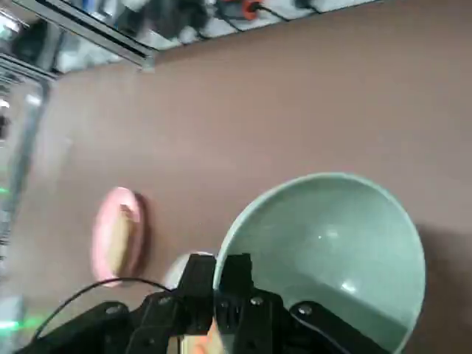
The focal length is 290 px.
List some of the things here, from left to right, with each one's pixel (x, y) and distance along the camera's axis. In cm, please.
pink oval plate: [108, 212]; 61.8 cm
beige bread piece: [123, 227]; 50.4 cm

